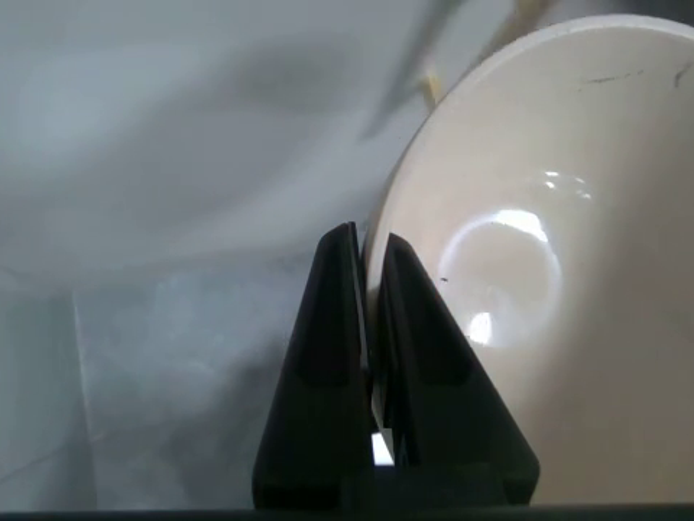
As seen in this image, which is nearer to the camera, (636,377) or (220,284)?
(636,377)

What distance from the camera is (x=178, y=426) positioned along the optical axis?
2.419 ft

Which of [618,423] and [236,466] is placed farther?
[236,466]

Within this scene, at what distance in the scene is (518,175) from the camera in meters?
0.168

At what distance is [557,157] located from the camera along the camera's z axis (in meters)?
0.164

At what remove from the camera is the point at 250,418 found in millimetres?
765

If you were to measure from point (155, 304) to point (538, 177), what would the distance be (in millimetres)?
698

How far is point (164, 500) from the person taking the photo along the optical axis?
725 mm

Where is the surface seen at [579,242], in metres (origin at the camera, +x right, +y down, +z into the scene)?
(0.086, -0.007, 0.177)

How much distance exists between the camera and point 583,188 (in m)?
0.170

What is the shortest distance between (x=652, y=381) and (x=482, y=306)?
64 millimetres

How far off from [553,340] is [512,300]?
0.88 inches

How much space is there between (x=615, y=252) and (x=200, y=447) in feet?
2.380

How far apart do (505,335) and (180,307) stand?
2.197ft

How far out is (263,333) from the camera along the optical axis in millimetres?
785

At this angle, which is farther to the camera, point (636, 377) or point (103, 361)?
point (103, 361)

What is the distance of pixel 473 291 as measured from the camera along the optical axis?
6.81 inches

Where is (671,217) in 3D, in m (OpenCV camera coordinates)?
(0.112, -0.015, 0.165)

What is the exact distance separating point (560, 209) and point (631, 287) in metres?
0.039

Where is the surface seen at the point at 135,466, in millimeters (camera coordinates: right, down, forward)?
(-333, 324, 721)

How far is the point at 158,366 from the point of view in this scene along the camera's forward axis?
740mm
